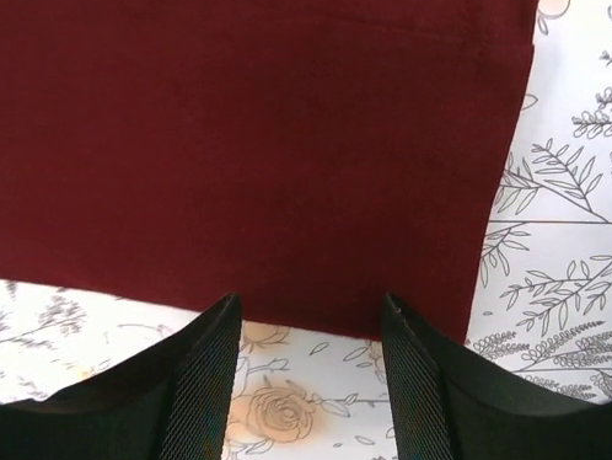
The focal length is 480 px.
The z-distance from the camera to the spot at pixel <433, 156> is 152 millimetres.
The z-distance from the camera to the spot at pixel <242, 362> is 186 millimetres.
The z-distance from the camera to the spot at pixel <385, 124> is 152 millimetres.
The z-distance from the camera to the spot at pixel <471, 193> is 154 millimetres.
The z-distance from the camera to the spot at pixel <484, 11> is 139 millimetres.
The z-distance from the camera to the spot at pixel <431, 76> is 146 millimetres.
Measured point to point, the spot at pixel <433, 156> and the spot at pixel <431, 76> are 24 millimetres apart.
The picture puts the spot at pixel <92, 385> at a depth of 79 millimetres.
